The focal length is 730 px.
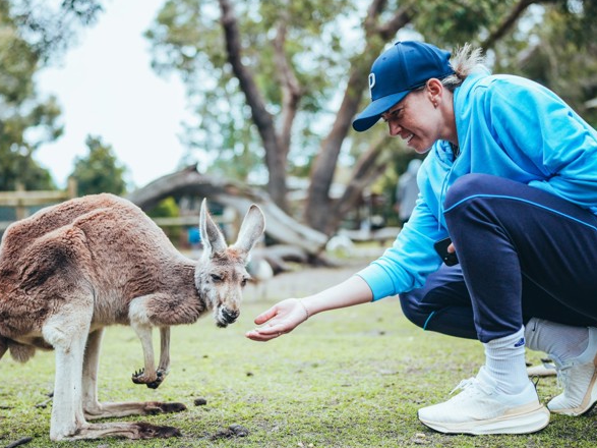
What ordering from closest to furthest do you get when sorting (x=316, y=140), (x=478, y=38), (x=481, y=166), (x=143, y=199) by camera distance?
(x=481, y=166)
(x=143, y=199)
(x=478, y=38)
(x=316, y=140)

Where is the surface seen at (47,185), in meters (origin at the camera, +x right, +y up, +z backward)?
(-8.97, 1.36, -26.20)

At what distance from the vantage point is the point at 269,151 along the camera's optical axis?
1257 centimetres

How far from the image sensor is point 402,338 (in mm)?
4168

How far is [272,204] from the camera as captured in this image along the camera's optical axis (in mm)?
9704

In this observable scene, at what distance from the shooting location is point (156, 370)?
235cm

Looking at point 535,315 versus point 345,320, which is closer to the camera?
point 535,315

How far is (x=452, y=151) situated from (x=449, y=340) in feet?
6.50

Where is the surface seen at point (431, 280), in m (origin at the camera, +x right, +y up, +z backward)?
(0.41, -0.18, -2.28)

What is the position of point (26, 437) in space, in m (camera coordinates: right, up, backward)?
(-0.81, -0.64, -2.17)

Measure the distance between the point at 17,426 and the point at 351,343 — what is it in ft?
6.80

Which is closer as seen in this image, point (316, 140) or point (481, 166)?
point (481, 166)

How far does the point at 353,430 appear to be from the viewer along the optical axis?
211 cm

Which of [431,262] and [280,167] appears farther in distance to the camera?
[280,167]

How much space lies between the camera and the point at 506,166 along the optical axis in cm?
201

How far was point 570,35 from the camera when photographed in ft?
37.5

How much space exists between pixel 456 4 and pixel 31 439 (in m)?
8.64

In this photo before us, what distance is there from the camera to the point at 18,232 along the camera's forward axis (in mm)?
2341

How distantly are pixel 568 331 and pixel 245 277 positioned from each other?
102cm

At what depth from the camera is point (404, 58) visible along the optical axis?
2023mm

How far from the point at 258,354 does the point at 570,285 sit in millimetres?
2008

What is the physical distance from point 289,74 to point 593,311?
12.4 m

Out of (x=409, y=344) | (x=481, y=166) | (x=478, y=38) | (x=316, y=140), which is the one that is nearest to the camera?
(x=481, y=166)
